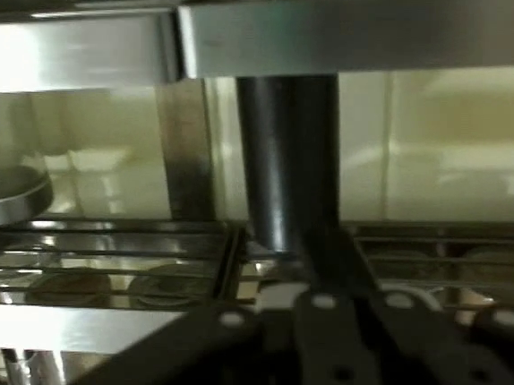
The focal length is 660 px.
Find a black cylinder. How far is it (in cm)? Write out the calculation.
Position in the image: (289, 104)
Edges: (286, 77), (293, 250)
Apparent span = √((293 - 286)² + (250 - 77)²) = 173 px
Physical span ≈ 6.7 cm
Depth = focal length × physical span / apparent span = 660 × 6.7 / 173 = 25.6 cm
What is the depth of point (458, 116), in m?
0.305
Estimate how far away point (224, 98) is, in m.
0.323
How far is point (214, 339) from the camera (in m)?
0.112
